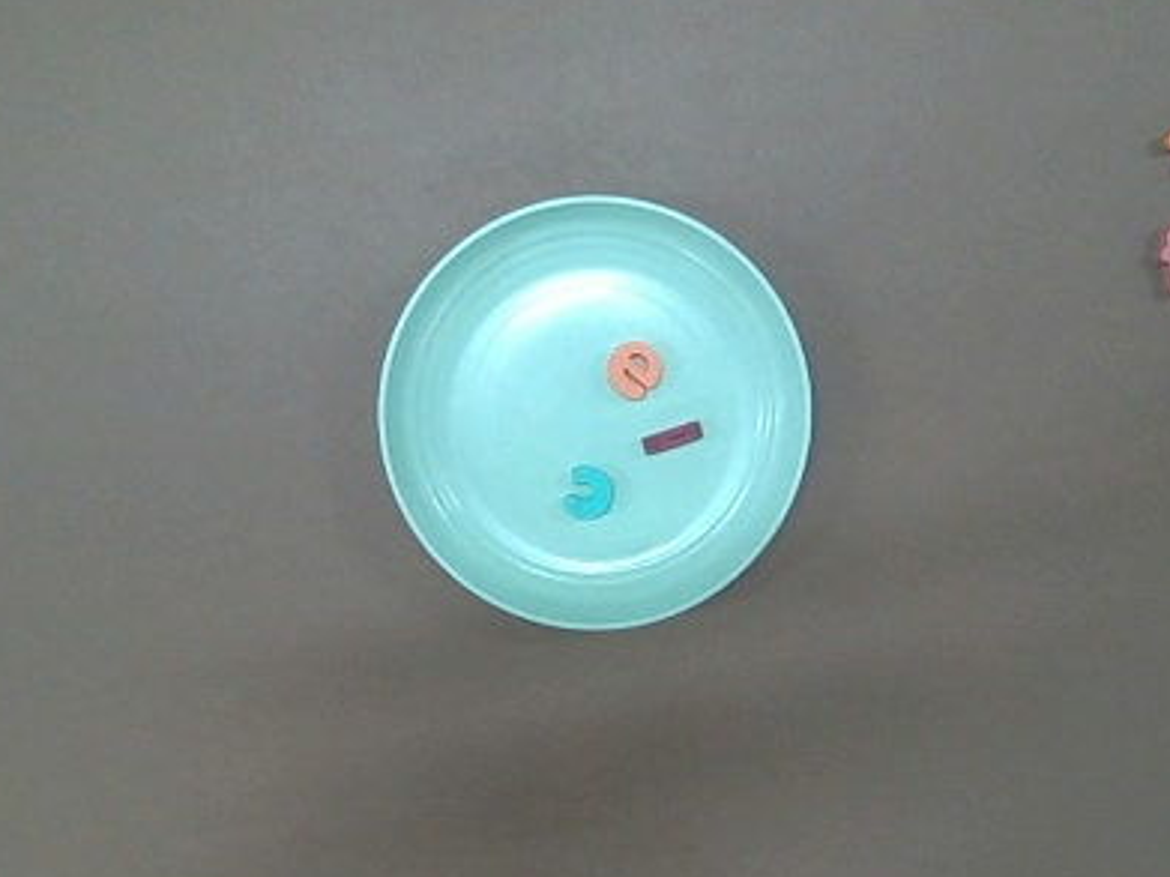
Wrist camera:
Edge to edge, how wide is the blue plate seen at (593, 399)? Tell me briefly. The real-world width of the blue plate seen at (593, 399) is close to 196 millimeters.
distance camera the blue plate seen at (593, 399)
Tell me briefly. The camera sees the blue plate seen at (593, 399) at a depth of 547 millimeters.
